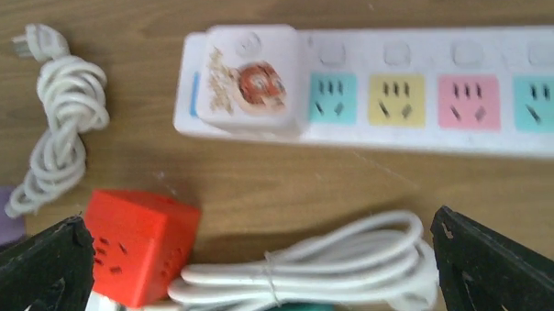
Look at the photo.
- If a perception system reported the long white power strip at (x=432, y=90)'s side relative to the gripper in the camera view with left and right swapped by a bug, which side would it report, left or right?
- left
- Does moving the long white power strip a short way to the right in the image take it farther from the red cube plug?
- yes
- Would a sideways shift to the camera's right take the gripper toward or away from the red cube plug?
- away from
- Suppose the photo is turned upside down. Does the long white power strip end up nearer the top than the red cube plug?
- no
